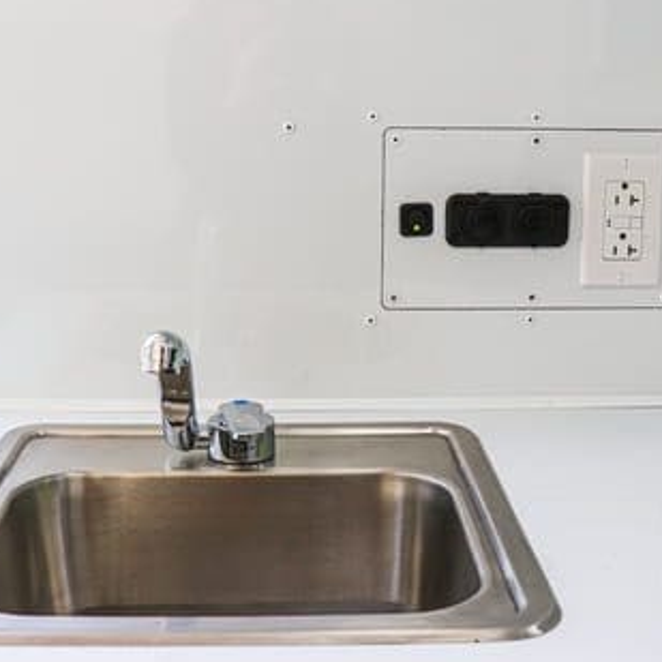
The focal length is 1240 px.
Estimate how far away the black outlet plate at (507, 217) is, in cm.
131.6
